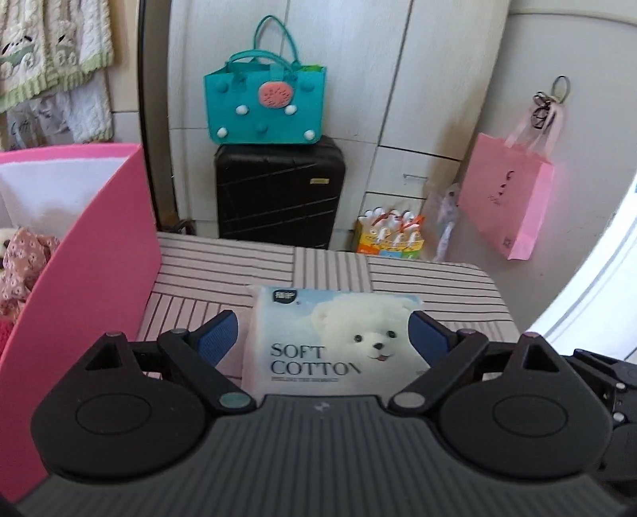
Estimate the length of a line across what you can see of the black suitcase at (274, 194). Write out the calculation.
Physical size: about 33.4 cm
Edge pixels: (217, 198), (341, 191)
Size in pixels = sqrt((341 - 217)^2 + (198 - 191)^2) = 124 px
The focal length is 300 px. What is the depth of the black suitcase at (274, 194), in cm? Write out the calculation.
Depth = focal length * physical size / size in pixels = 300 * 33.4 / 124 = 80.8 cm
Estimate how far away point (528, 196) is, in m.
0.554
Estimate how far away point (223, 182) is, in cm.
72.9
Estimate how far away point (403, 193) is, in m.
1.073
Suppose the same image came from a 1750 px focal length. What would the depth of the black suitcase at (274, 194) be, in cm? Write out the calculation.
Depth = focal length * physical size / size in pixels = 1750 * 33.4 / 124 = 471.4 cm
